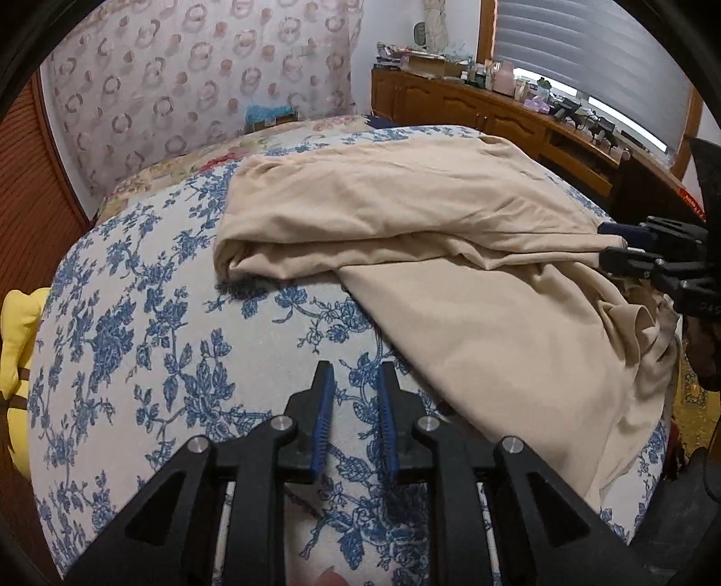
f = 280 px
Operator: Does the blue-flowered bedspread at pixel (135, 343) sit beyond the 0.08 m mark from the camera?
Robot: yes
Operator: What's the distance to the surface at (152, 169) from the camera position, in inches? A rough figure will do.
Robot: 37 in
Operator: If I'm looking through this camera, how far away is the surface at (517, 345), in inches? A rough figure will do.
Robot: 5 in
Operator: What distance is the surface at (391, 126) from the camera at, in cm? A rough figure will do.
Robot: 120 cm
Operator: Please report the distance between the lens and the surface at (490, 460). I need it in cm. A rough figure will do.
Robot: 6 cm
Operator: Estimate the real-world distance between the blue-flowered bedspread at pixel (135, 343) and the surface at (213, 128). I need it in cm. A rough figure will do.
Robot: 201 cm
